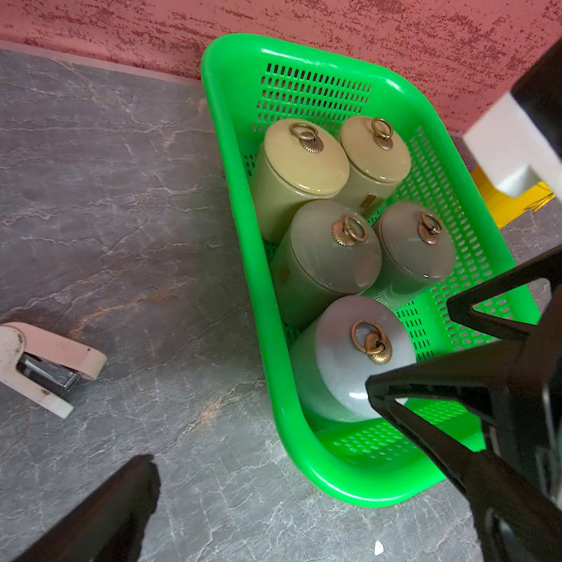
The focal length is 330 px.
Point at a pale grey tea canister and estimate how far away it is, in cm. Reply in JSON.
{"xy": [347, 359], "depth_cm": 21.1}
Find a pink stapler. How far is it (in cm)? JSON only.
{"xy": [34, 363], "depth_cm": 20.8}
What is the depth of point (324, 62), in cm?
34.4
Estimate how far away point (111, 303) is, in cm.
26.0
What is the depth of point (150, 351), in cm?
25.7
